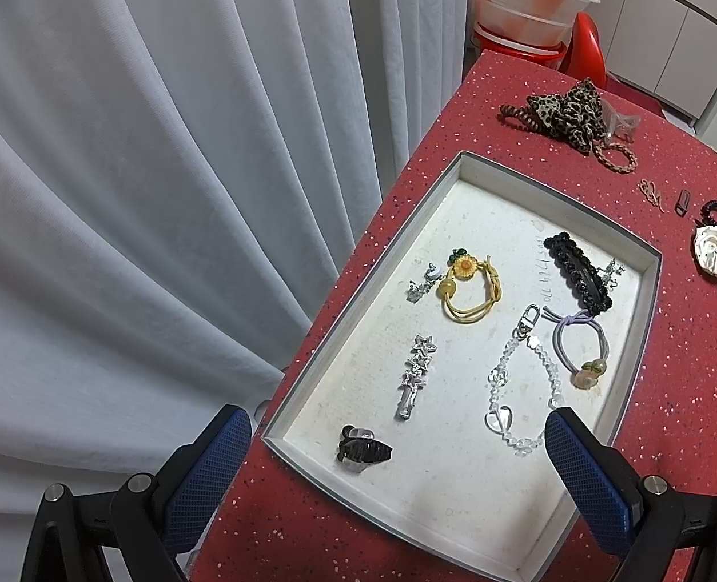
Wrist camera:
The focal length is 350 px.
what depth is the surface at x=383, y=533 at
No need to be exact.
8 in

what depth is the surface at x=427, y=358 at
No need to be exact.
10 in

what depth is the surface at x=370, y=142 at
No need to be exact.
23 in

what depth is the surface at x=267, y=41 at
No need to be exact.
12 in

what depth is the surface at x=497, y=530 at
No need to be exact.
7 in

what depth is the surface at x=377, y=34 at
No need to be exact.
19 in

